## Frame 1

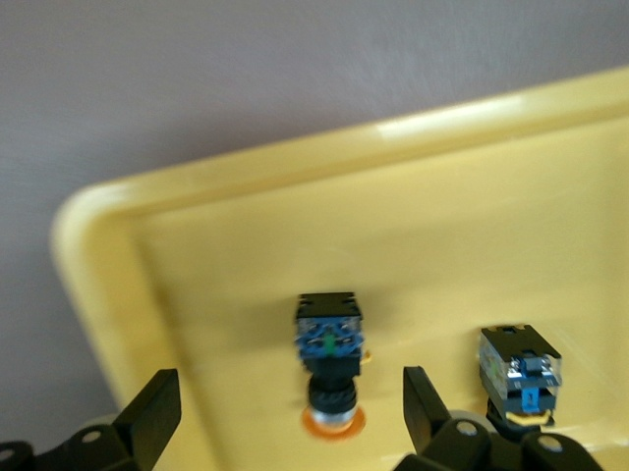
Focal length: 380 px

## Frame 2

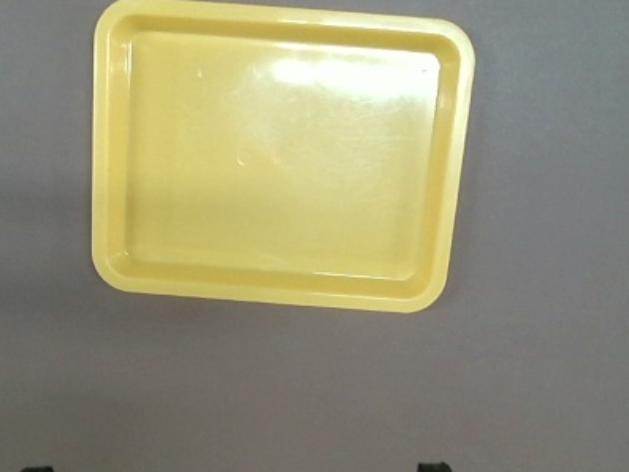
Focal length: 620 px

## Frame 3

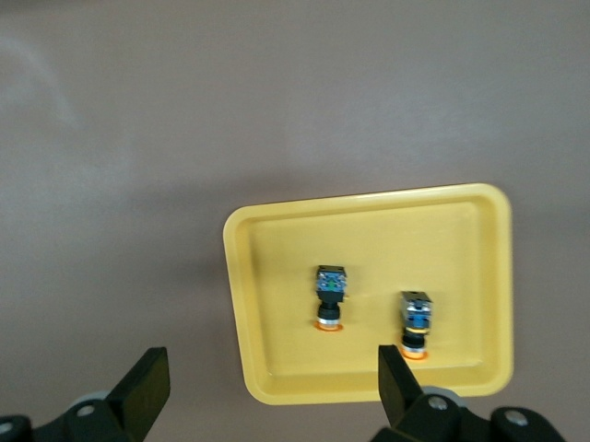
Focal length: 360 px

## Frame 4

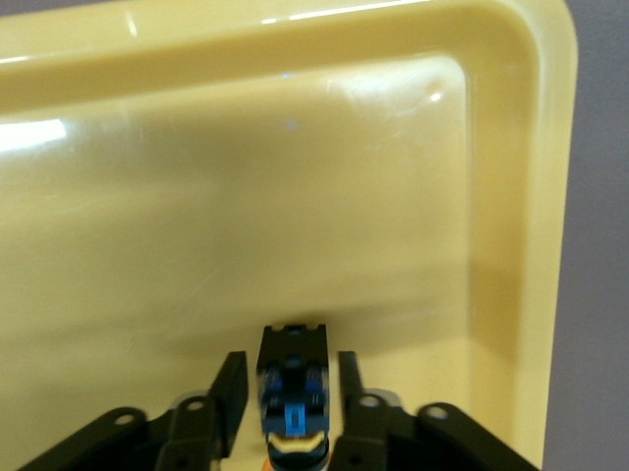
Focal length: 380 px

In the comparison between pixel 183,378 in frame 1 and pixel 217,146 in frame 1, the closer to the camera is pixel 217,146 in frame 1.
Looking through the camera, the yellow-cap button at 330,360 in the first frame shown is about 203 mm away.
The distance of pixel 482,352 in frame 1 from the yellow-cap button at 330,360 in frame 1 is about 94 mm.
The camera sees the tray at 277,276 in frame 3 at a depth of 466 mm.
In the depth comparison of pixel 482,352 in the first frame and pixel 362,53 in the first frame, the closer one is pixel 362,53 in the first frame.
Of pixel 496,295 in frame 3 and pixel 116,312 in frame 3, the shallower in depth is pixel 496,295 in frame 3.
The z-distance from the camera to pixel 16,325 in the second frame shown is 601 mm.
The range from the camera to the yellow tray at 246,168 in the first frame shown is 177 mm.
